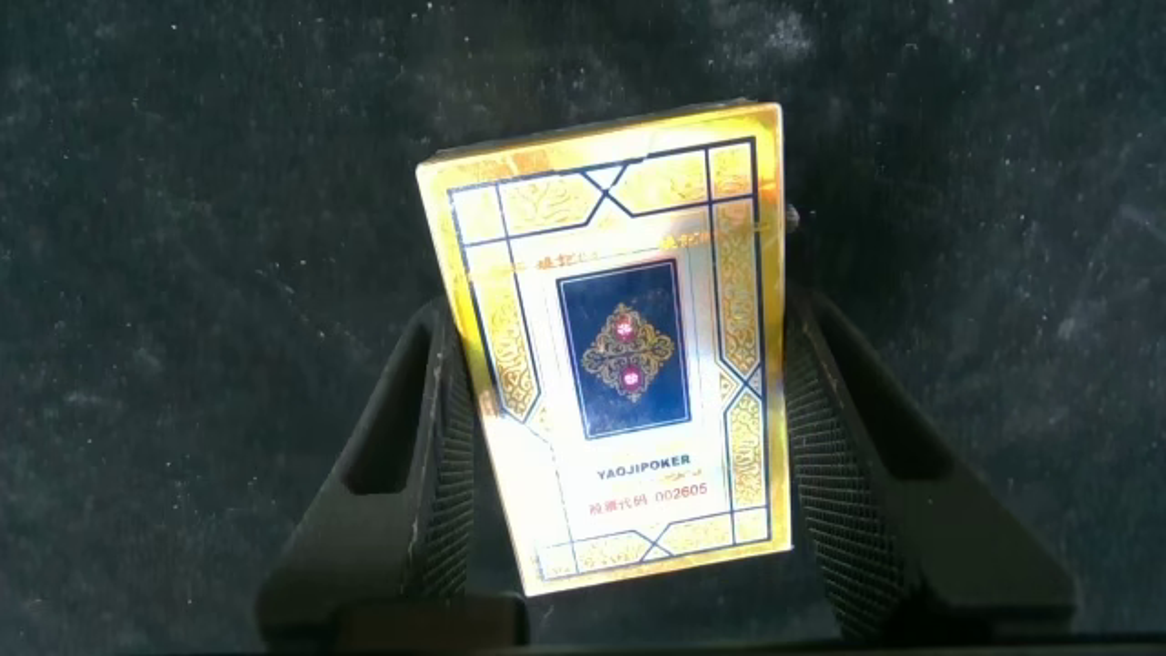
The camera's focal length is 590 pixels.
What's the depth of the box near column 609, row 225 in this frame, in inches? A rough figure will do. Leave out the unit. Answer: 4
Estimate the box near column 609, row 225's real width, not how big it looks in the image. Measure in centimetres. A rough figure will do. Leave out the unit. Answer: 6
